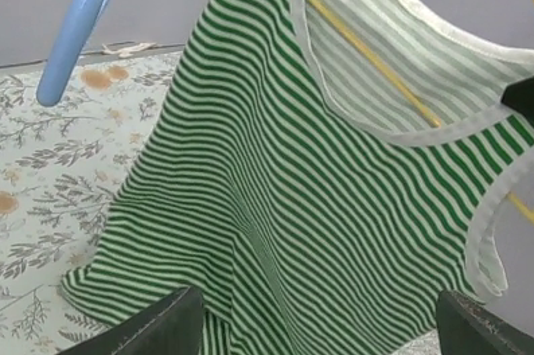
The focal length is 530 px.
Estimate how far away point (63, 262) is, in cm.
56.9
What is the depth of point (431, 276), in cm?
39.6
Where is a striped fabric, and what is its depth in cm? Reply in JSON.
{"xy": [289, 190], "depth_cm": 43.2}
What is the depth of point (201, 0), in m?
0.87
